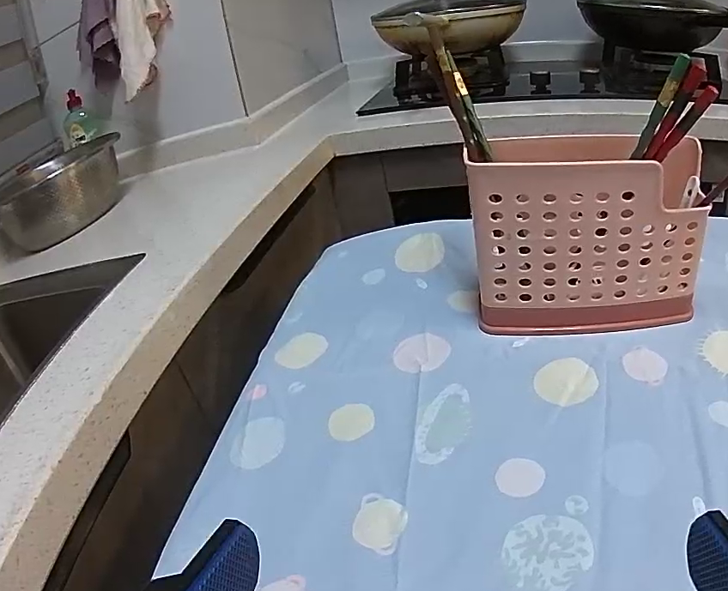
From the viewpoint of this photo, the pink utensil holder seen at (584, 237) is 14 inches away.
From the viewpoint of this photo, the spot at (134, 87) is 31 inches away.
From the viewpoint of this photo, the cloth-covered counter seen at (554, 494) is 11 inches away.
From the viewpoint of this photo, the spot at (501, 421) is 13 inches away.
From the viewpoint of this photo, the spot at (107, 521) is 14 inches away.
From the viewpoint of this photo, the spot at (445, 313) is 18 inches away.
